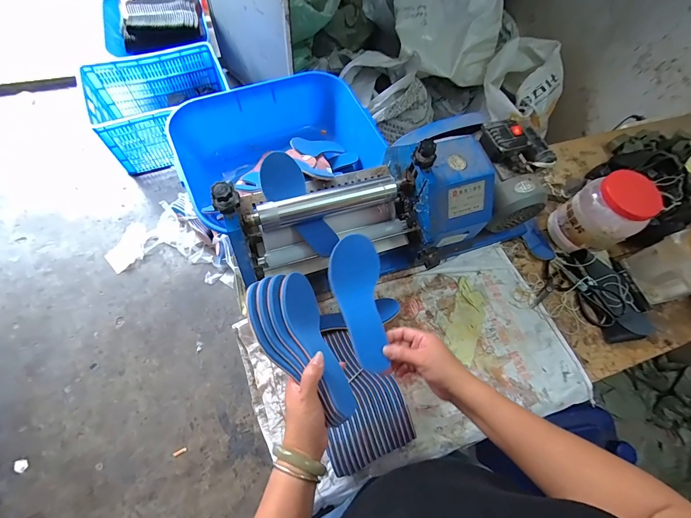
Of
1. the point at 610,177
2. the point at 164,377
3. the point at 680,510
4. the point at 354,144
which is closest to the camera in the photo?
the point at 680,510

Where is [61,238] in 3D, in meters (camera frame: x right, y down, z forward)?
(-1.278, -0.091, 1.478)

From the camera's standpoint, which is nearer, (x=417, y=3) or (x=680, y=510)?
(x=680, y=510)

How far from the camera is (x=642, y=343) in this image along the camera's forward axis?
29.21 inches

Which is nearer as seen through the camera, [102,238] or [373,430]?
[373,430]

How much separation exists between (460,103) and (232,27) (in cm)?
115.4

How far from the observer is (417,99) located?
1451 millimetres

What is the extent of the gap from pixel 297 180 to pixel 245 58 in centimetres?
138.3

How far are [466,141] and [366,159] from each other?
1.587 feet

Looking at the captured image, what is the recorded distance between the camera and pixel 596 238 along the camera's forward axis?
2.422ft

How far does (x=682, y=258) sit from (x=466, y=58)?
1.171m

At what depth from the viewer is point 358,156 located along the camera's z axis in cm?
111.2

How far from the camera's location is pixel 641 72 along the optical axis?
112.0 centimetres

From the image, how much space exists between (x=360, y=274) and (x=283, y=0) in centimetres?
115.1

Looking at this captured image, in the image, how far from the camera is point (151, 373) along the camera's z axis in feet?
4.184

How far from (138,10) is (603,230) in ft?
6.797

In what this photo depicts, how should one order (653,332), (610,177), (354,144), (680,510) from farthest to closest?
(354,144), (653,332), (610,177), (680,510)

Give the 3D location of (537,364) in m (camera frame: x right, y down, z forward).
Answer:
(0.409, 0.226, 0.701)

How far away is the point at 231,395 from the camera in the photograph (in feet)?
4.178

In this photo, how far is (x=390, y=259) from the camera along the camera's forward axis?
0.724m

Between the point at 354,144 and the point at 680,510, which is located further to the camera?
the point at 354,144

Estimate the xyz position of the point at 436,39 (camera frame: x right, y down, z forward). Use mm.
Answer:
(375, -902, 1353)

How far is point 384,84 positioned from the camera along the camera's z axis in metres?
1.548
